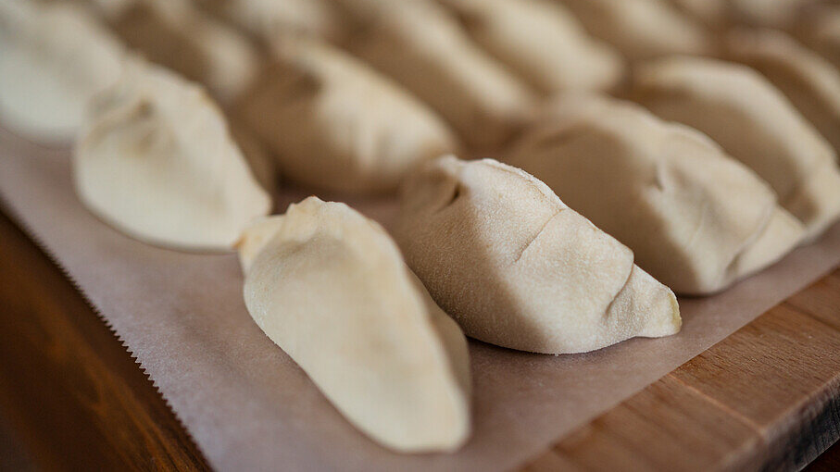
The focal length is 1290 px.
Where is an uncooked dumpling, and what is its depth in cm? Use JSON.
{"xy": [658, 192], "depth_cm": 33.4}
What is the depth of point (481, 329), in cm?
30.8
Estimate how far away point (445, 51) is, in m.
0.427
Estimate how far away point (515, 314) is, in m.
0.305
